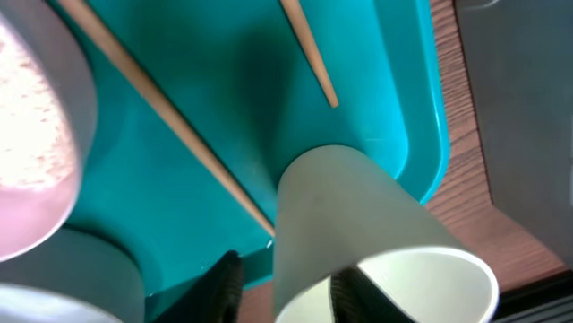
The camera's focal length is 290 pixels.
Query: If I'm looking through this camera, how far away is the surface at [201, 29]? Reply in plain English.
Result: Around 11.8 cm.
Query: If I'm looking through this camera, how far away is the surface at [408, 127]? Reply in plain English.
Result: Around 15.4 cm.
Query: If I'm looking through this camera, how far away is the surface at [80, 30]? Reply in plain English.
Result: Around 11.1 cm.
Query: If I'm looking through this camera, how far away is the small white cup at [376, 225]? Reply in plain English.
Result: Around 9.1 cm.
Query: If I'm looking through this camera, how far away is the surface at [168, 148]? Reply in plain English.
Result: Around 14.4 cm.
Query: If I'm looking through this camera, how far away is the surface at [192, 58]? Reply in plain English.
Result: Around 12.3 cm.
Query: Which object lies further away from the lens, the surface at [179, 229] or the surface at [98, 127]? Reply in plain English.
Result: The surface at [179, 229] is farther.
